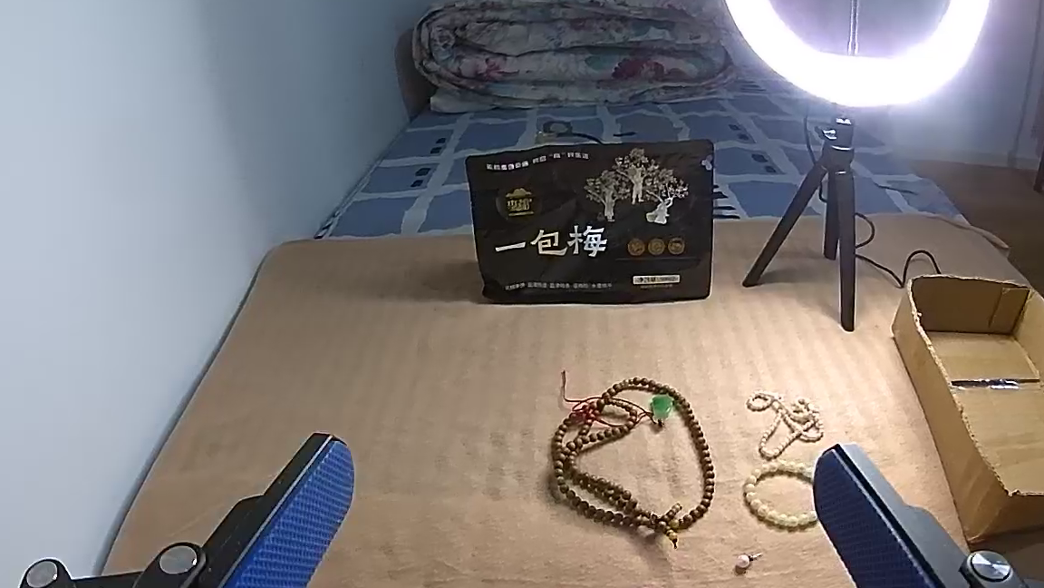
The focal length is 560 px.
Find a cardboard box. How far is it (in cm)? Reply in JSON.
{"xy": [1036, 446], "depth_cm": 34.4}
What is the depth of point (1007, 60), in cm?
154.2
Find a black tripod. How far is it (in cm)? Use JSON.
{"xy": [835, 163], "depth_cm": 49.0}
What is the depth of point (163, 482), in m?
0.360
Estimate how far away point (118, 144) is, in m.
0.358
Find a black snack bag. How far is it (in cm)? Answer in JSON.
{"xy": [593, 220], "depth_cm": 54.7}
